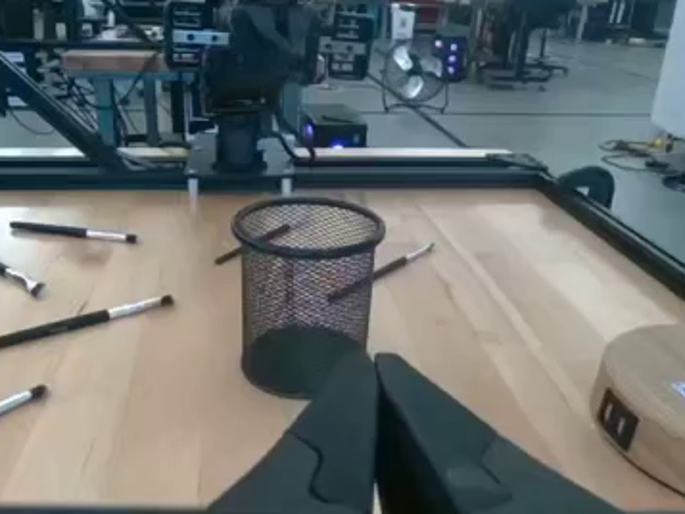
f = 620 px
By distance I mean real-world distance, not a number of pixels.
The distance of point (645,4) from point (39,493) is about 544cm.
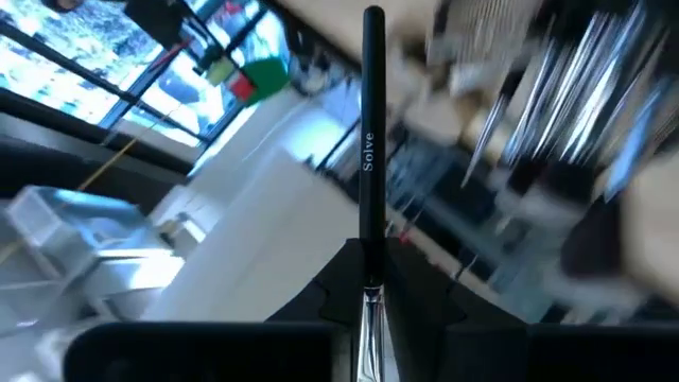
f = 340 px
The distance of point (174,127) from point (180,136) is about 14cm.
